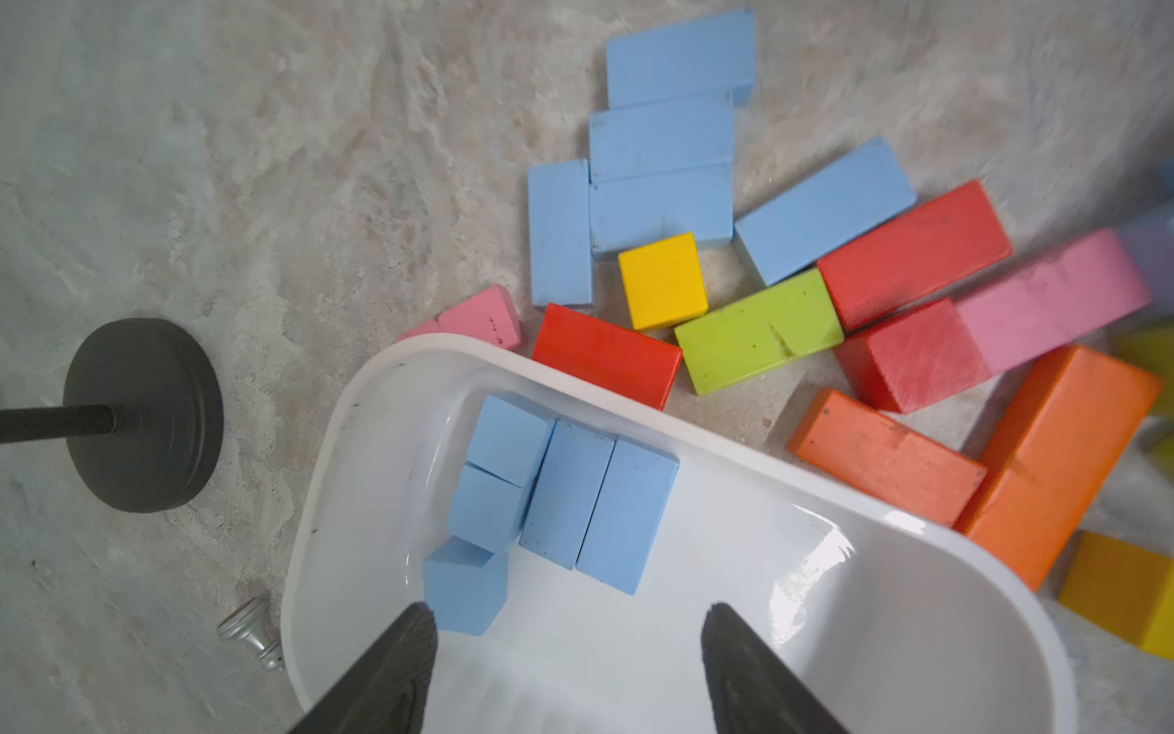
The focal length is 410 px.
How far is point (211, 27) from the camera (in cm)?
23.2
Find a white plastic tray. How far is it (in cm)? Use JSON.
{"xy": [919, 638], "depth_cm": 15.5}
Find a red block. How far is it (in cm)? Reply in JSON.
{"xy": [621, 360], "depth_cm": 16.5}
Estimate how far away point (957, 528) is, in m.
0.16
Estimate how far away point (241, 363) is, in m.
0.24
